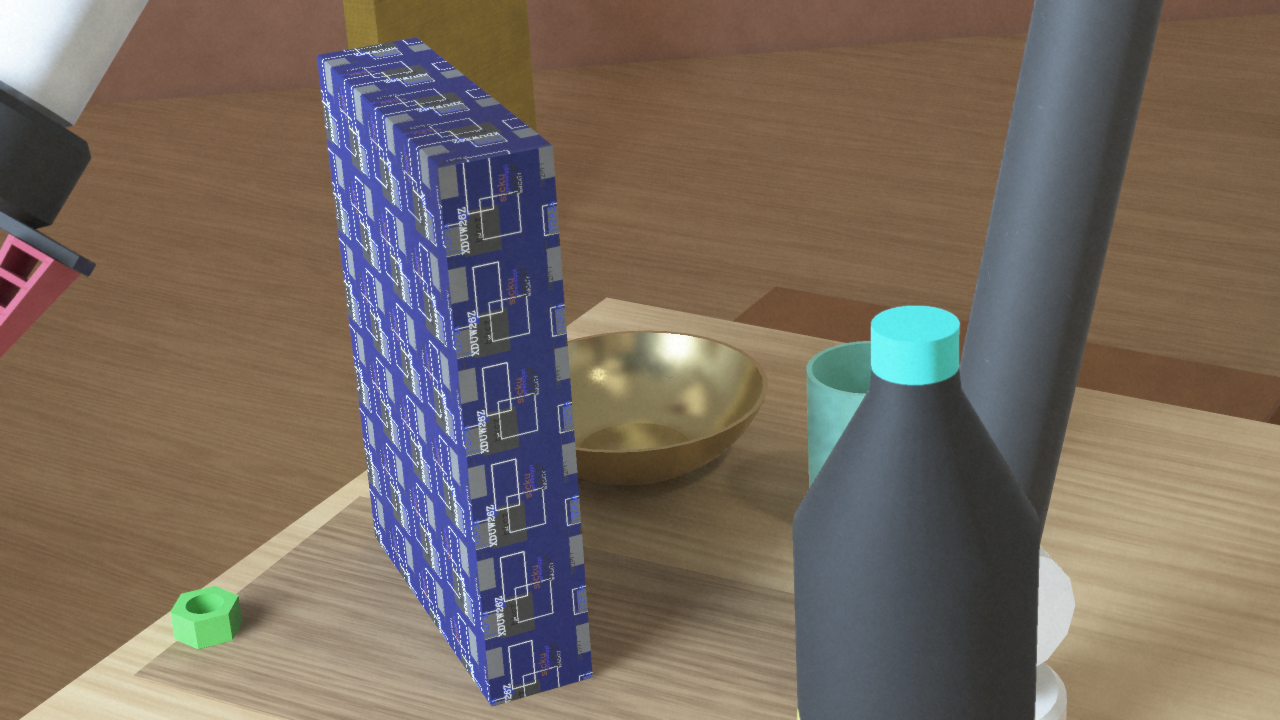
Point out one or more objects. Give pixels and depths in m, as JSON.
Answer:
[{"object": "nut", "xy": [206, 617], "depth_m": 1.173}, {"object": "bowl", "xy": [658, 403], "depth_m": 1.392}]

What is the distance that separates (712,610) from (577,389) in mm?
251

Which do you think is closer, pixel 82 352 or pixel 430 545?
pixel 430 545

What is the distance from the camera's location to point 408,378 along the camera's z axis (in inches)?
44.15

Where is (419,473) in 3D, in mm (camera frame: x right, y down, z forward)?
(-113, 58, 1144)

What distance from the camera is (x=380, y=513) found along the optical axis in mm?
1248

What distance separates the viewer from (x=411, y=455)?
1.15 meters

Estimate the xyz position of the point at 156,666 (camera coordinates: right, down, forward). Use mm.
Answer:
(-253, 161, 1164)

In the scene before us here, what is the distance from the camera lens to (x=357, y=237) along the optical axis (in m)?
1.16

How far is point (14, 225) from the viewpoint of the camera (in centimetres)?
83.1

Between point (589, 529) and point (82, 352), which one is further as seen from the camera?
point (82, 352)

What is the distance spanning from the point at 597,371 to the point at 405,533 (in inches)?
9.40

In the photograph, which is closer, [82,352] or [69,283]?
[69,283]

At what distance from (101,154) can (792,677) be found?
3.43m

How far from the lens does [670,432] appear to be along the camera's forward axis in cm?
136.8

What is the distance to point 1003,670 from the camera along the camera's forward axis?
0.78m

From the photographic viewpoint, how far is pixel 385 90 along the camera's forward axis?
3.578 ft

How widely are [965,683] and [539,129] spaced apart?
3.59 meters
